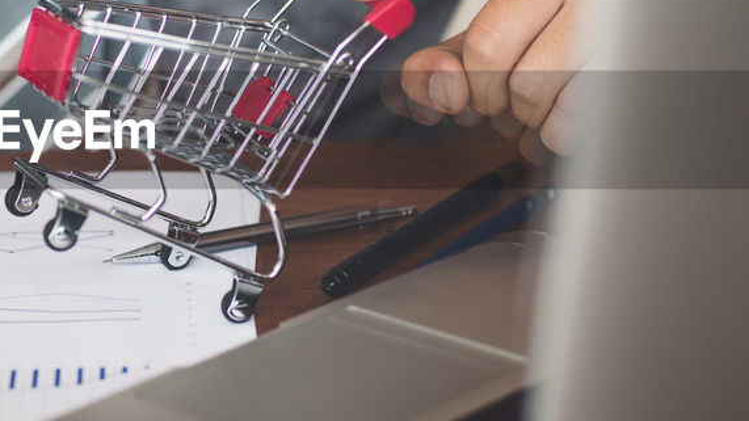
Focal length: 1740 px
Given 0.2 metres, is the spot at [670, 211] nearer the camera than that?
no
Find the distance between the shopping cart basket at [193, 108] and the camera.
62.4 centimetres
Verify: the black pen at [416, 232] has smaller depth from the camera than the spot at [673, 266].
no
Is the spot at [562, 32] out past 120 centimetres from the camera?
no
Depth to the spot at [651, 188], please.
37.4 centimetres
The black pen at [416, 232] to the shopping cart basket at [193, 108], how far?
10.4 centimetres
